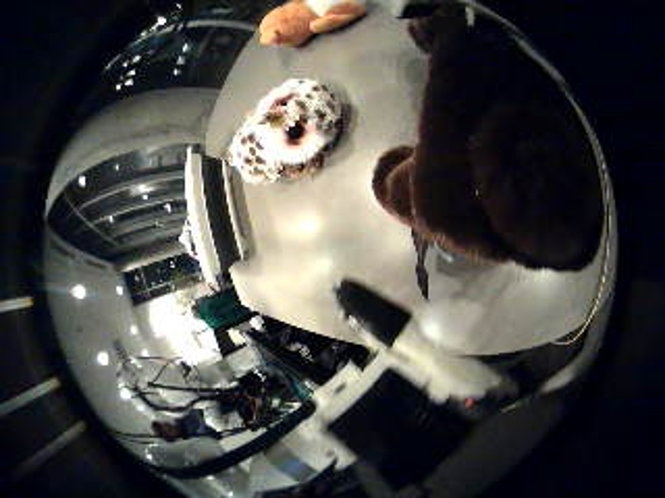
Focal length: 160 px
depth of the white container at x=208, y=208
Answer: 31.8 cm
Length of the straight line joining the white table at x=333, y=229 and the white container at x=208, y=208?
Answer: 33.1 cm
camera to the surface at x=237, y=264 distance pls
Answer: 53.5 cm
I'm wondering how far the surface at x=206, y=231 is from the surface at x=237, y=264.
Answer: 26.4 cm
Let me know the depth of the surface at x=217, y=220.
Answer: 33.6 cm
